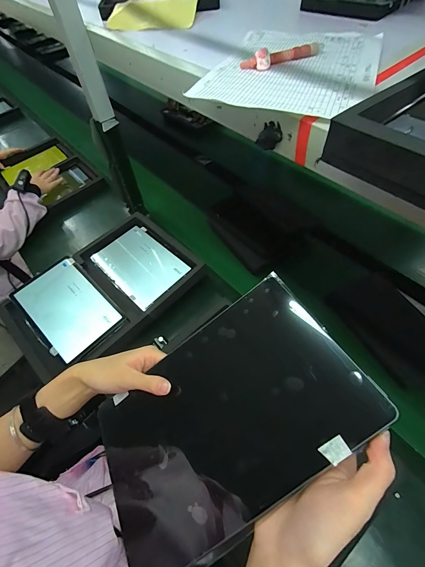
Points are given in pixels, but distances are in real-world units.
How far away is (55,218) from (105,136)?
1.256ft

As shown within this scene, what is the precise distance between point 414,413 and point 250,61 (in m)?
0.677

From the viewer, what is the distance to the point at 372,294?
0.710 meters

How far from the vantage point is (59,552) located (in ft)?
0.619

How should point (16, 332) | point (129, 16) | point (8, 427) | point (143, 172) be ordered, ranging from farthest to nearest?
point (143, 172), point (16, 332), point (129, 16), point (8, 427)

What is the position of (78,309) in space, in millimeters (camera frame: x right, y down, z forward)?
(-321, 62, 678)

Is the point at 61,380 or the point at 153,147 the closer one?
the point at 61,380

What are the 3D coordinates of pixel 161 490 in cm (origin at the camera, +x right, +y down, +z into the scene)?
(-5.9, 23.7, 32.4)

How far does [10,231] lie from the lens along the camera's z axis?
0.850m

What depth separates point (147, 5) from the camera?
57.4 cm

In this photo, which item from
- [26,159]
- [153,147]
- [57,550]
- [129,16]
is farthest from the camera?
[153,147]

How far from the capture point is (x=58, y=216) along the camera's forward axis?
3.157 feet

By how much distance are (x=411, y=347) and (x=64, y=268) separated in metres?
0.856

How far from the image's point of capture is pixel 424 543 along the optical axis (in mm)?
449

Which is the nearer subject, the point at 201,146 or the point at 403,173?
the point at 403,173

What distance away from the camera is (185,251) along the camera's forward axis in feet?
2.399

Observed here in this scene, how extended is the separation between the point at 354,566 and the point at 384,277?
1.952 ft

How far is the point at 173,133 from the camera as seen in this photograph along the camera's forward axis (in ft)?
4.571

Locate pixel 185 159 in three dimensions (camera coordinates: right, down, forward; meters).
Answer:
(-0.138, -0.629, 1.428)

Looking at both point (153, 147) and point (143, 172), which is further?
point (153, 147)

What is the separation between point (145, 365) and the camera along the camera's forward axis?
1.060 ft

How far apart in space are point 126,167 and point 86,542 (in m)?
0.801

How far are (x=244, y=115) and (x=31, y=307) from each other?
62.4cm
